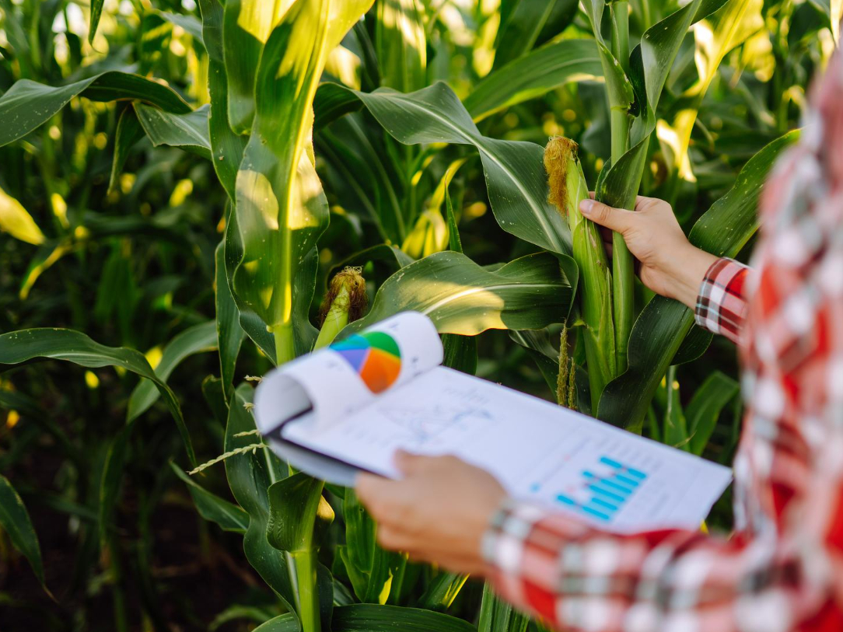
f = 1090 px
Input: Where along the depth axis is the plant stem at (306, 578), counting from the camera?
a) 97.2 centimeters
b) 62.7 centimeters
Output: a)
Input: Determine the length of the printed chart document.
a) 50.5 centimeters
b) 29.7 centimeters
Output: b)
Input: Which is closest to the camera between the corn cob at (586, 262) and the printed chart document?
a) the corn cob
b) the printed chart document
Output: b)
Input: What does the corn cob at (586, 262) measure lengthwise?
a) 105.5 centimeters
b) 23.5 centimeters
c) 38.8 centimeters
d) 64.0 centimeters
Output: b)
